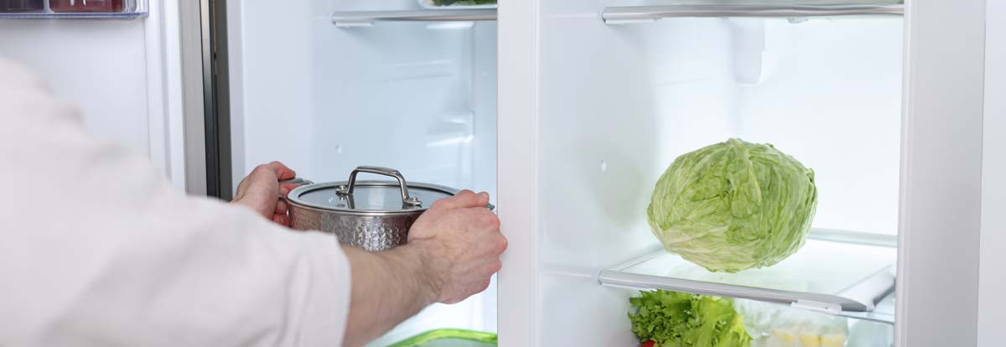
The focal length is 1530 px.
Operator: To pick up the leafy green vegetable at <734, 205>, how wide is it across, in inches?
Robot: My estimate is 7.7 inches.
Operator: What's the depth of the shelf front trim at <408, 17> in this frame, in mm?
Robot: The shelf front trim at <408, 17> sits about 1889 millimetres away.
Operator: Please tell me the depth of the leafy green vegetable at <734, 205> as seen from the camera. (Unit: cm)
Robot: It's about 173.5 centimetres away.
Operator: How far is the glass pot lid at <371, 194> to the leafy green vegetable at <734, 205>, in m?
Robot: Just about 0.421 metres.
